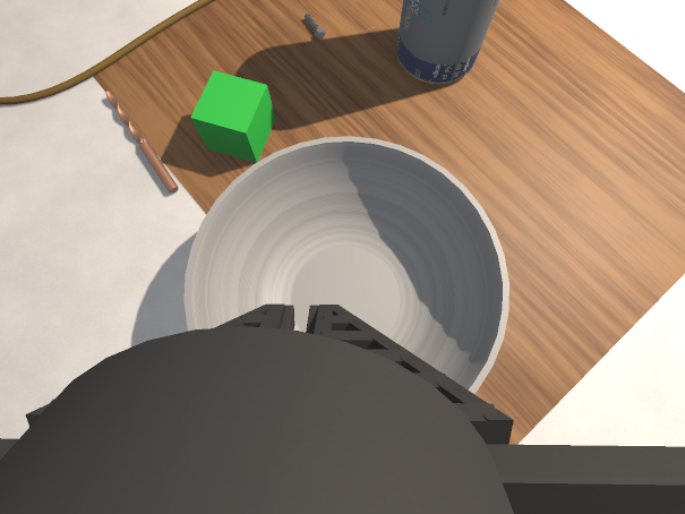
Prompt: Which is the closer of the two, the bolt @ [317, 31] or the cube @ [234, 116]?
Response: That would be the cube.

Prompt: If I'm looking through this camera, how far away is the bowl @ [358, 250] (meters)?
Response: 0.250 meters from the camera.

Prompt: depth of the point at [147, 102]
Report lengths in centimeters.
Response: The camera is 28.4 centimeters from the point at [147, 102].

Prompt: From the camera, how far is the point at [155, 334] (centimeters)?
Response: About 24.1 centimeters.

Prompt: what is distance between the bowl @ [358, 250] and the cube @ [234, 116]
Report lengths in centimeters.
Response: I get 10.2 centimeters.

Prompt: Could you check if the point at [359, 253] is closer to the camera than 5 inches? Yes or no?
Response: no

